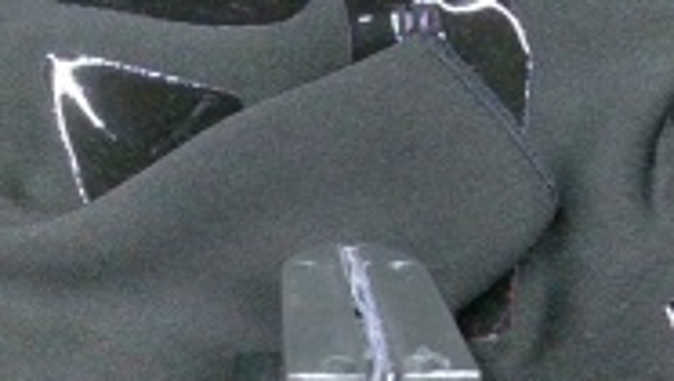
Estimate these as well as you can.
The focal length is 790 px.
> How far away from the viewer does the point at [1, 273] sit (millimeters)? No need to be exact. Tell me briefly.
113mm.
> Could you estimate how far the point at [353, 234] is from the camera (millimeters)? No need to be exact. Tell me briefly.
124mm.
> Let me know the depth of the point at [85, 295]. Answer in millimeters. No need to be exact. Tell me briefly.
I'd estimate 113mm.
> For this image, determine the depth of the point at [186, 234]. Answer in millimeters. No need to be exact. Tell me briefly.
The point at [186, 234] sits about 117mm away.
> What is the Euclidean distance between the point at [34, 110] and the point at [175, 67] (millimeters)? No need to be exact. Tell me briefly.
My estimate is 24mm.
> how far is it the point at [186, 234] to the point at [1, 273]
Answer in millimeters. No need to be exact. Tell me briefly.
About 28mm, straight-line.
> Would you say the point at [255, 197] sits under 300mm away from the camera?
Yep
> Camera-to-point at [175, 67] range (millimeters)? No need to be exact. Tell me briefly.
The depth is 134mm.
